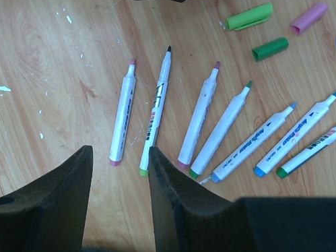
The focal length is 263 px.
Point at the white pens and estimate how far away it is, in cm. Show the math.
Pixel: (201, 115)
Endpoints: (182, 164), (217, 63)
Size in the image = √((217 - 182)² + (164 - 63)²) = 107 px
Physical size ≈ 10.7 cm
Depth = focal length · physical size / size in the image = 263 · 10.7 / 107 = 26.3 cm
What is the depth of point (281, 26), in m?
0.251
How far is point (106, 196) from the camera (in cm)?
29.1
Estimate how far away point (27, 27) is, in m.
0.268
